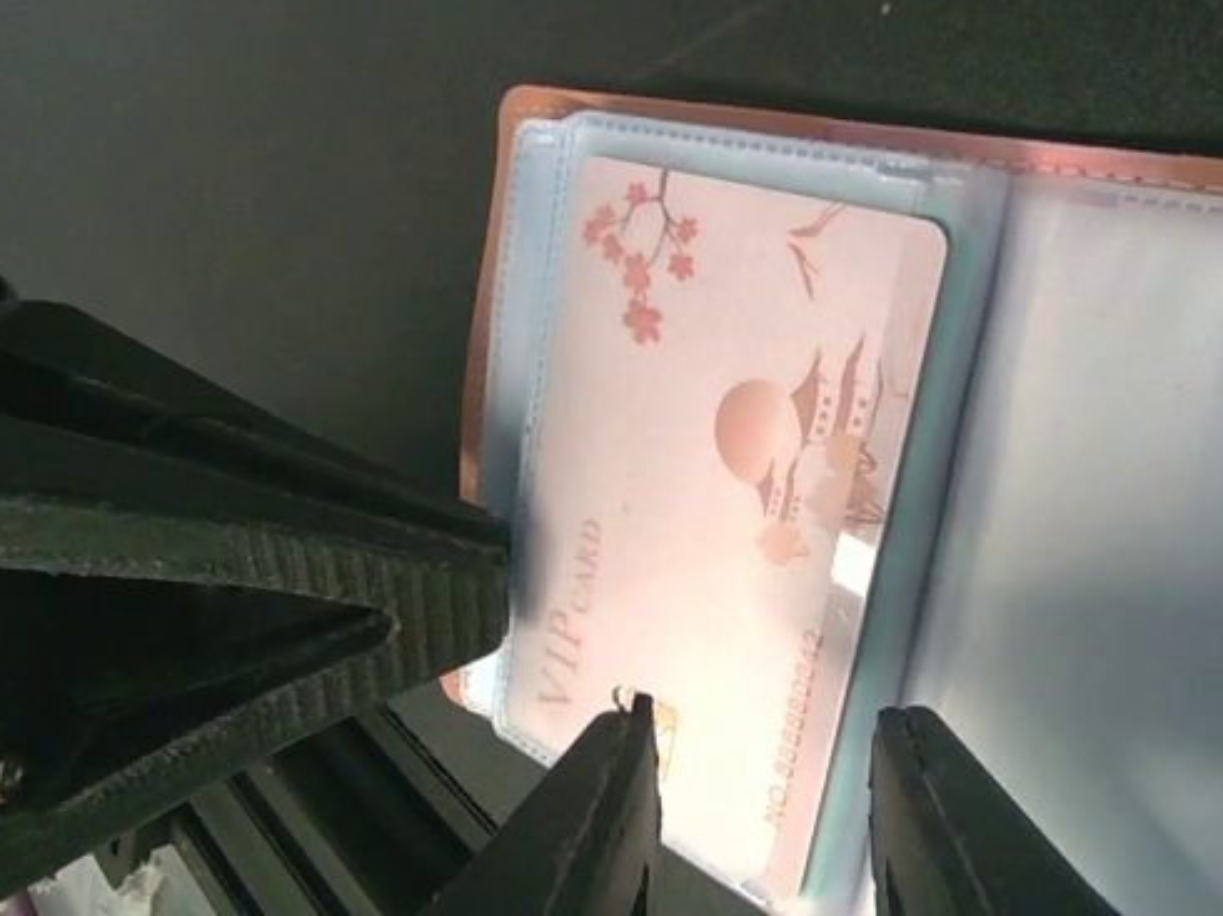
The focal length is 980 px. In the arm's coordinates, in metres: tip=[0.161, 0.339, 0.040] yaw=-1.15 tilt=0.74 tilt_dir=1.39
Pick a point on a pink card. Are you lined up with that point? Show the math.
Pink card: pixel (735, 495)
Going straight down, the gripper lands at: (873, 700)
Gap right in the picture ≈ -0.018 m
Gap up in the picture ≈ 0.022 m
Picture right, in the arm's axes = (cos(yaw), sin(yaw)) = (cos(-1.15), sin(-1.15)) = (0.408, -0.913)
Picture up, in the arm's axes = (-sin(yaw), cos(yaw)) = (0.913, 0.408)
Move = gap right · picture right + gap up · picture up = -0.018 · (0.408, -0.913) + 0.022 · (0.913, 0.408) = (0.013, 0.025) m
Goal = tip + move = (0.161, 0.339) + (0.013, 0.025) = (0.174, 0.364) m
Distance to move = √(0.013² + 0.025²) = 0.028 m
Lined up (within 0.02 m)? 0.028 ≥ 0.02, so no
